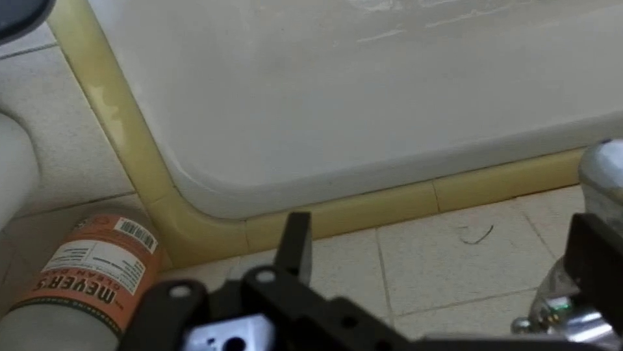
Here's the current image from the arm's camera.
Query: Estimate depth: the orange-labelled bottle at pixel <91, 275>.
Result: Roughly 29.3 centimetres.
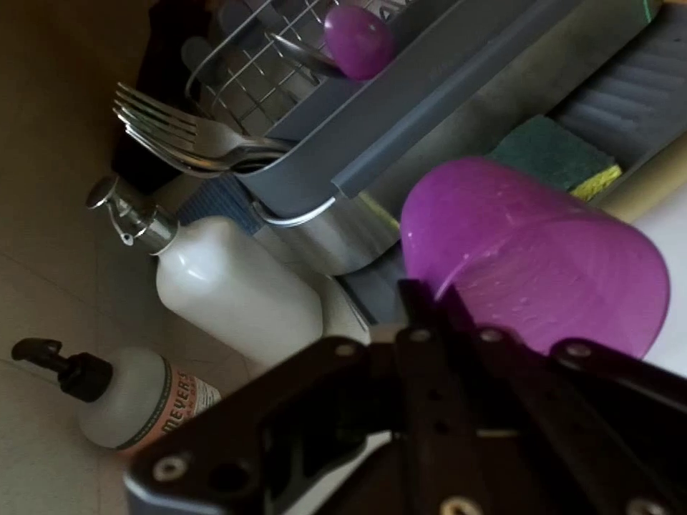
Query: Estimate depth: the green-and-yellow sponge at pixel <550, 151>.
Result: Roughly 32.2 centimetres.
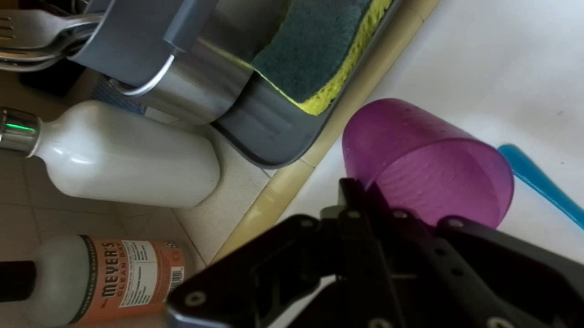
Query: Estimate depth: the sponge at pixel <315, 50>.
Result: Roughly 21.6 centimetres.
